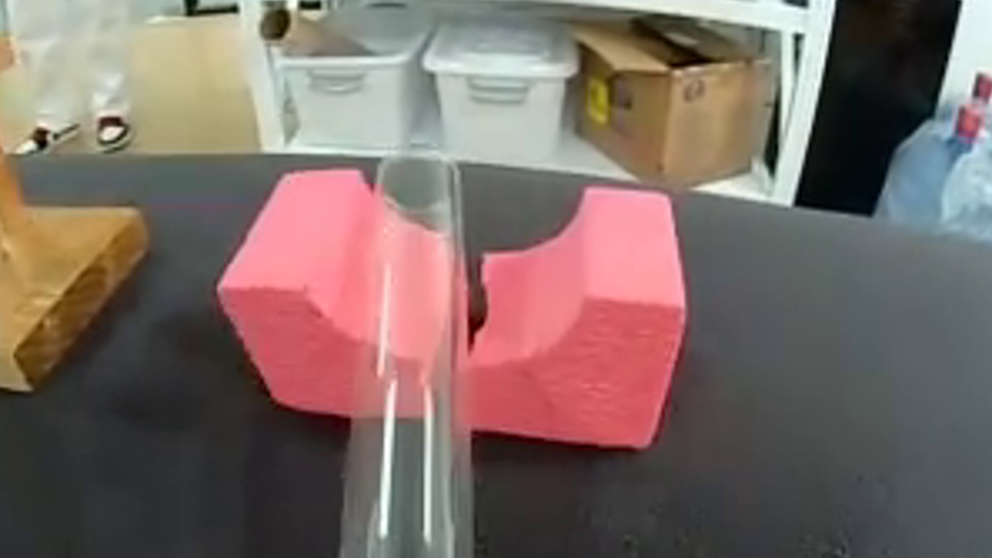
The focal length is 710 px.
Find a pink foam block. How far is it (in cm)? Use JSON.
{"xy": [586, 312], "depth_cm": 12.4}
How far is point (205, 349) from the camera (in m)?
0.174
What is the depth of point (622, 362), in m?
0.130
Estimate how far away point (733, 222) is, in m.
0.211
